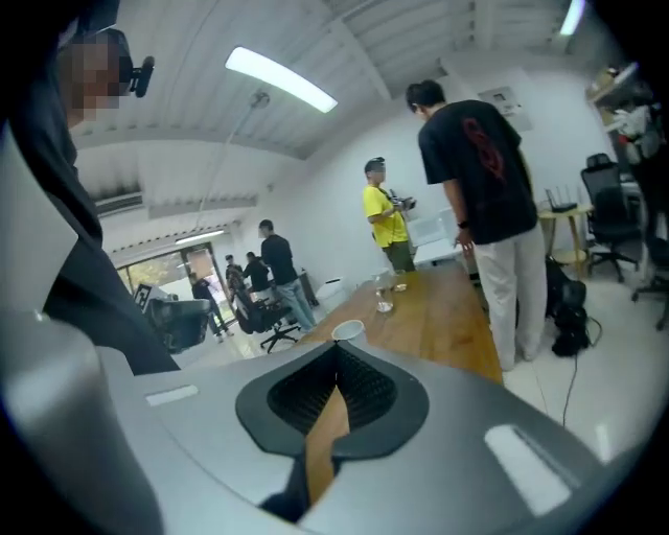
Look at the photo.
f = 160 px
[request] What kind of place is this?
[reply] an office or workshop room
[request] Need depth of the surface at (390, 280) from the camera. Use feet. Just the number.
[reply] 2.4
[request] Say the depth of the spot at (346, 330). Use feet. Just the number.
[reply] 1.2
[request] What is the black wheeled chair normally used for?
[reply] sitting at a desk
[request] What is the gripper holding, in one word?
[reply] nothing
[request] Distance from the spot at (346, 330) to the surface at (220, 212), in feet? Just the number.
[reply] 15.0
